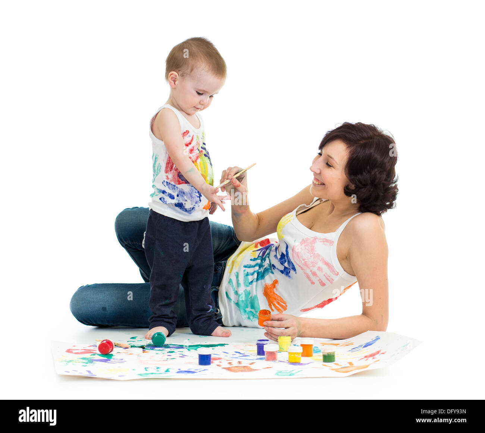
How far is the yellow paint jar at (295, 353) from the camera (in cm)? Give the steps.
Endpoints: (294, 345), (294, 363)
Real span ≈ 5.3 cm
Span in pixels = 363 - 345 = 18 px
Focal length ≈ 560 px
Distance = focal length * real span / span in pixels = 560 * 5.3 / 18 = 164.9 cm
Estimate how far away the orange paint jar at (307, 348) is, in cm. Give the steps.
Endpoints: (306, 338), (306, 357)
Real span ≈ 5.8 cm
Span in pixels = 357 - 338 = 19 px
Distance = focal length * real span / span in pixels = 560 * 5.8 / 19 = 170.9 cm
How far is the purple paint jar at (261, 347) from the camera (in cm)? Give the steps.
Endpoints: (262, 338), (262, 355)
Real span ≈ 5.3 cm
Span in pixels = 355 - 338 = 17 px
Distance = focal length * real span / span in pixels = 560 * 5.3 / 17 = 174.6 cm
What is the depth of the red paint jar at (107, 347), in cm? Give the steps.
Endpoints: (97, 346), (114, 346)
Real span ≈ 5.2 cm
Span in pixels = 114 - 97 = 17 px
Distance = focal length * real span / span in pixels = 560 * 5.2 / 17 = 171.3 cm
